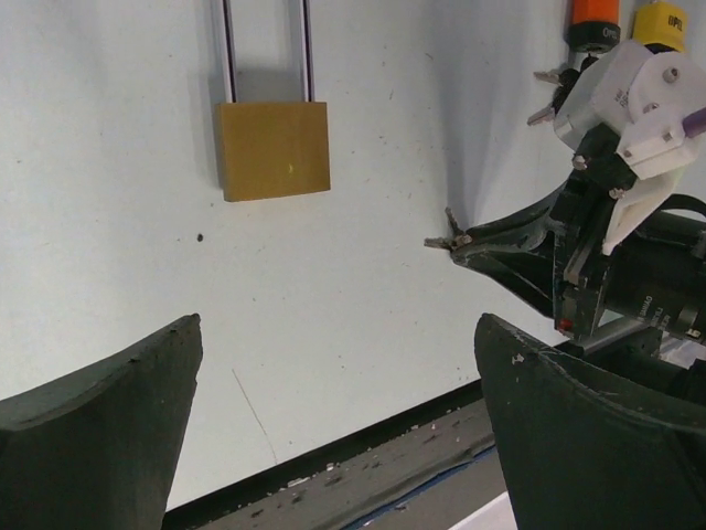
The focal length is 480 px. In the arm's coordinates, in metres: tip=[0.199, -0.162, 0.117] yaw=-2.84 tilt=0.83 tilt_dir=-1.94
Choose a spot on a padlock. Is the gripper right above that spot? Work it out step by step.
Padlock: pixel (273, 149)
Spot straight below the gripper: (213, 257)
Gap right in the image ≈ 0.028 m
Gap up in the image ≈ 0.052 m
Image right, in the arm's axes = (cos(yaw), sin(yaw)) = (cos(-2.84), sin(-2.84)) = (-0.955, -0.297)
Image up, in the arm's axes = (-sin(yaw), cos(yaw)) = (0.297, -0.955)
Move = gap right × image right + gap up × image up = 0.028 × (-0.955, -0.297) + 0.052 × (0.297, -0.955) = (-0.011, -0.058) m
New position = tip + move = (0.199, -0.162) + (-0.011, -0.058) = (0.188, -0.220) m
Length of the move = √((-0.011)² + (-0.058)²) = 0.059 m
Lined up (within 0.02 m)? 0.059 ≥ 0.02, so no
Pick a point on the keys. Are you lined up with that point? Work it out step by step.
Keys: pixel (464, 239)
Spot straight below the gripper: (213, 257)
Gap right in the image ≈ 0.172 m
Gap up in the image ≈ -0.010 m (measured parallel to the ground, though from here the point appears above the landing spot)
Image right, in the arm's axes = (cos(yaw), sin(yaw)) = (cos(-2.84), sin(-2.84)) = (-0.955, -0.297)
Image up, in the arm's axes = (-sin(yaw), cos(yaw)) = (0.297, -0.955)
Move = gap right × image right + gap up × image up = 0.172 × (-0.955, -0.297) + (-0.010) × (0.297, -0.955) = (-0.167, -0.042) m
New position = tip + move = (0.199, -0.162) + (-0.167, -0.042) = (0.032, -0.204) m
Length of the move = √((-0.167)² + (-0.042)²) = 0.172 m
Lined up (within 0.02 m)? 0.172 ≥ 0.02, so no
